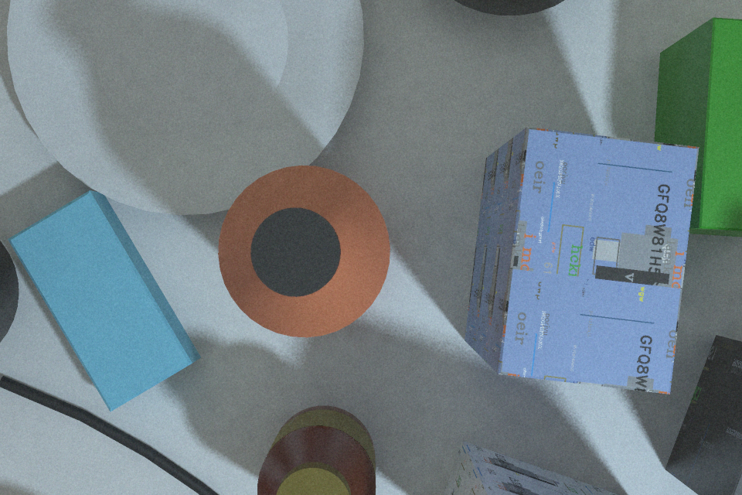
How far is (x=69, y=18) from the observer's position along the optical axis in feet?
1.906

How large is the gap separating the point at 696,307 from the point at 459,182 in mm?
129

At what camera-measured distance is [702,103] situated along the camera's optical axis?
0.506m

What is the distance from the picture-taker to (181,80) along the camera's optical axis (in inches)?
23.07

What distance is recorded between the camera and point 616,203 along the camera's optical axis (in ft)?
1.423

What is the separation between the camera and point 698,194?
0.502 m

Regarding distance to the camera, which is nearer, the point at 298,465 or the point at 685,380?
the point at 298,465

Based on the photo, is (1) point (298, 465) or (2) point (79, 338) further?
(2) point (79, 338)

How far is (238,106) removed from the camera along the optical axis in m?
0.586

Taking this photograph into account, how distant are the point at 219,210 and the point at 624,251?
21.2 centimetres

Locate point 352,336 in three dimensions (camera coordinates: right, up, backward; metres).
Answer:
(-0.009, -0.043, -0.590)

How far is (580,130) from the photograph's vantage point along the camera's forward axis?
1.936ft

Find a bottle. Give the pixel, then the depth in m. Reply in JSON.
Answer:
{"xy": [304, 251], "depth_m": 0.411}

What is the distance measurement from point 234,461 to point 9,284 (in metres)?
0.136

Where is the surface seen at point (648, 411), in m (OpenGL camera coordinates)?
(0.134, -0.079, -0.590)

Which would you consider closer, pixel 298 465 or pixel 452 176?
pixel 298 465

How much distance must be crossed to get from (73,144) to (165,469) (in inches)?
6.32

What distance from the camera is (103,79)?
586 mm
